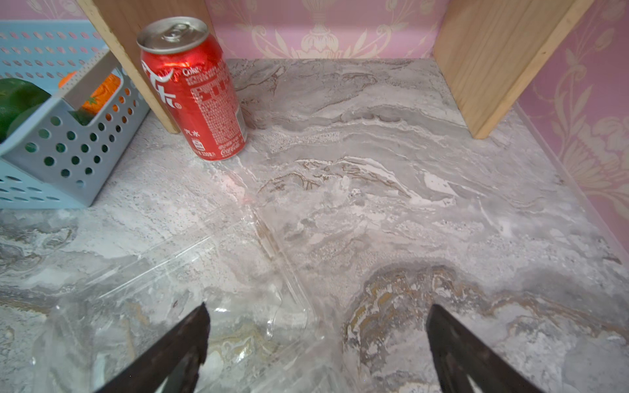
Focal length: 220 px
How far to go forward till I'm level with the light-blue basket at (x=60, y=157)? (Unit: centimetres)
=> 12.1 centimetres
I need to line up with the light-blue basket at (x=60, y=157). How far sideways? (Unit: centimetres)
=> left 22.5 centimetres
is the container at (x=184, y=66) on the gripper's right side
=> no
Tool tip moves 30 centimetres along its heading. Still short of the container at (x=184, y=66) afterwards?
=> no
